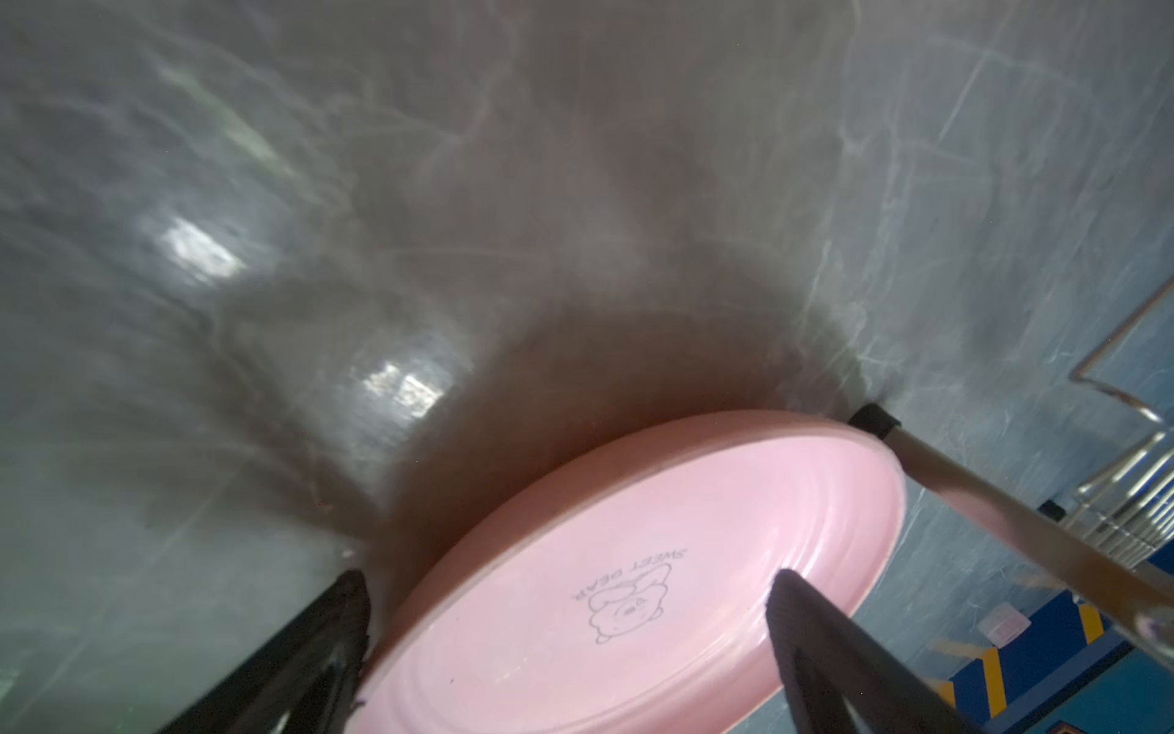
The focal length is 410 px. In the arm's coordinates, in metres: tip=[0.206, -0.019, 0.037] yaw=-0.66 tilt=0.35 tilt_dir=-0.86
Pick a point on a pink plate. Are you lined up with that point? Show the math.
Pink plate: pixel (634, 572)
Where the gripper would land: (532, 495)
Offset right in the picture ≈ 0.033 m
Offset up in the picture ≈ -0.040 m
Picture right, in the arm's axes = (cos(yaw), sin(yaw)) = (cos(-0.66), sin(-0.66)) = (0.790, -0.613)
Picture up, in the arm's axes = (-sin(yaw), cos(yaw)) = (0.613, 0.790)
Move = offset right × picture right + offset up × picture up = 0.033 × (0.790, -0.613) + (-0.040) × (0.613, 0.790) = (0.002, -0.052) m
Goal = tip + move = (0.206, -0.019) + (0.002, -0.052) = (0.208, -0.071) m
Distance to move = √(0.002² + (-0.052)²) = 0.052 m
Lined up (within 0.02 m)? 0.052 ≥ 0.02, so no
